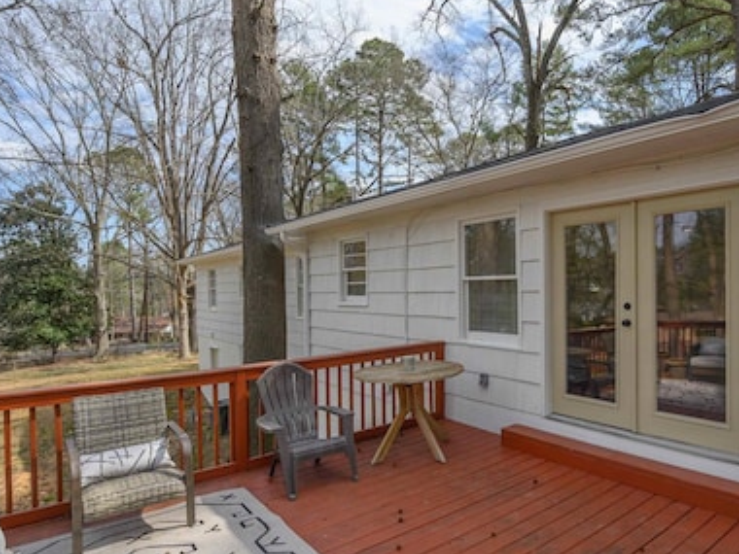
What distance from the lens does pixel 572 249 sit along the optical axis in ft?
13.3

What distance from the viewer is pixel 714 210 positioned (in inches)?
120

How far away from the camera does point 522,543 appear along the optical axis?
262 centimetres

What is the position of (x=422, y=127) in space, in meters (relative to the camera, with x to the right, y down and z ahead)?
(1.75, -4.47, 15.45)

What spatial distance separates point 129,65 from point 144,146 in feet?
8.46

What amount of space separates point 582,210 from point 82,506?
381cm

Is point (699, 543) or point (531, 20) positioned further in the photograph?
point (531, 20)

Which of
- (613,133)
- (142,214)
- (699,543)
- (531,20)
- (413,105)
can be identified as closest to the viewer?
(699,543)

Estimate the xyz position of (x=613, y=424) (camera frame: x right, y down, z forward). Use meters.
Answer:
(1.91, 1.15, 3.63)

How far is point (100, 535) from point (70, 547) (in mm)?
152

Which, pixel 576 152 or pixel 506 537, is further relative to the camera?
pixel 576 152

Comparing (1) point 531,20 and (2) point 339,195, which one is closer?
(1) point 531,20

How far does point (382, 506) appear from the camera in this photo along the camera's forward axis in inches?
129

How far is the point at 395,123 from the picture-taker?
52.0 ft

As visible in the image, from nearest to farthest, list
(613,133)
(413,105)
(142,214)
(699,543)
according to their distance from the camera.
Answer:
1. (699,543)
2. (613,133)
3. (413,105)
4. (142,214)

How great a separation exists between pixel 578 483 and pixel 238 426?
2616 millimetres

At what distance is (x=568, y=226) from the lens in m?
4.08

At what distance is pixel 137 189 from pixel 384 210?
17663 mm

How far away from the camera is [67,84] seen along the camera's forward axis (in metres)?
14.8

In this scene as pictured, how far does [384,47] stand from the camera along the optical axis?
580 inches

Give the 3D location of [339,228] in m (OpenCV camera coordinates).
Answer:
(-0.34, -0.67, 7.35)

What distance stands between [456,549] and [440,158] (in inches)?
555

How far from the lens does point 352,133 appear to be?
16.8 m
